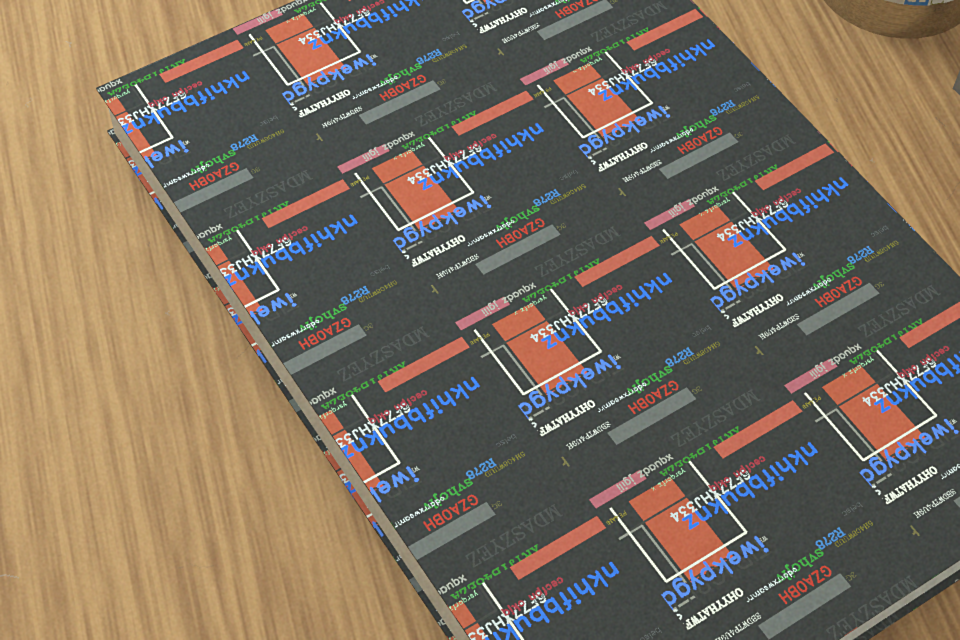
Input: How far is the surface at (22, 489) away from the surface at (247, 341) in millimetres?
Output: 72 millimetres
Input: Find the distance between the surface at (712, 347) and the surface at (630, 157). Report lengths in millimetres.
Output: 66 millimetres
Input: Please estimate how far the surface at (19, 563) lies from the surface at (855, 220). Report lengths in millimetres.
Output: 242 millimetres
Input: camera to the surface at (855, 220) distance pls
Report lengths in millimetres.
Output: 459 millimetres
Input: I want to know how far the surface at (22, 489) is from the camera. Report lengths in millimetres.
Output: 430 millimetres
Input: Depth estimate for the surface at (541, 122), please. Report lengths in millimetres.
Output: 476 millimetres
